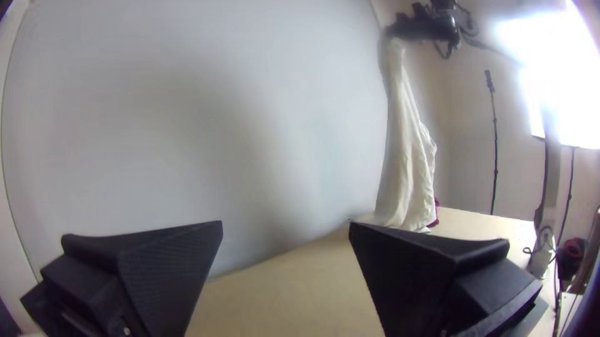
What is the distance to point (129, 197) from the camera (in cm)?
49.4

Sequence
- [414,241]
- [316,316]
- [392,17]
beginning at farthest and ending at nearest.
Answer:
[392,17], [316,316], [414,241]

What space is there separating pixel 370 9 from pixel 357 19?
214mm

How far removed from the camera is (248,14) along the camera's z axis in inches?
24.11

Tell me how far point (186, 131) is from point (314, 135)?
45.4 centimetres

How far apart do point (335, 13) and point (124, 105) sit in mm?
968

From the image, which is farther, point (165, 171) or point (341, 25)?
point (341, 25)

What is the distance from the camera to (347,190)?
901 millimetres

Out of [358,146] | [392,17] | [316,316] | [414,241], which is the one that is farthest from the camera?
[392,17]

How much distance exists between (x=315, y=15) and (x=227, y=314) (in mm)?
1095

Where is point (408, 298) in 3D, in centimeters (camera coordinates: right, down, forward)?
(4.3, 4.4, 5.7)

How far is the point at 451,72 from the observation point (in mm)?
1338

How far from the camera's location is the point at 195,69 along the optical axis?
0.560m

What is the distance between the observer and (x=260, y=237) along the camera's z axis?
0.711m

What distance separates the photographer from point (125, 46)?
43.5 centimetres

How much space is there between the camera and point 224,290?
474 millimetres

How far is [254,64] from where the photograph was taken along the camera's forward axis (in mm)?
651

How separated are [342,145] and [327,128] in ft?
0.338

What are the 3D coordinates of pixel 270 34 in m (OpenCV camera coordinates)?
(-0.053, -0.500, 0.665)

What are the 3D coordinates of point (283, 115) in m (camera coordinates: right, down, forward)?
(-0.005, -0.197, 0.721)

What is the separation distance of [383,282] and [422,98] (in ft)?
5.265

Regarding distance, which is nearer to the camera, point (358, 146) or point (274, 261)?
point (274, 261)

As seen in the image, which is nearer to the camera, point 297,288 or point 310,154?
point 297,288
